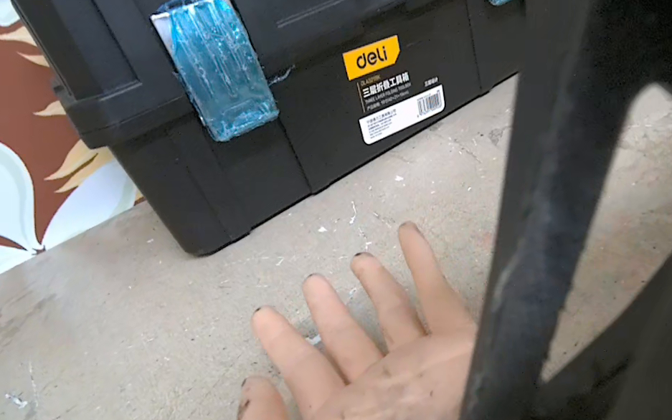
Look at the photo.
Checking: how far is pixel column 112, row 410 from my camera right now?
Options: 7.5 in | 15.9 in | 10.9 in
10.9 in
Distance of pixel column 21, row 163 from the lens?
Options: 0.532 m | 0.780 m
0.532 m
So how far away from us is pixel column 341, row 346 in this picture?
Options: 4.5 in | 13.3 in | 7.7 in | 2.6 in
7.7 in
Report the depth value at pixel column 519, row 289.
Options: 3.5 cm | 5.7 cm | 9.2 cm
5.7 cm
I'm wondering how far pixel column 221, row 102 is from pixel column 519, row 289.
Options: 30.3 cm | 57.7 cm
30.3 cm
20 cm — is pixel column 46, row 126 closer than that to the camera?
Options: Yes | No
No
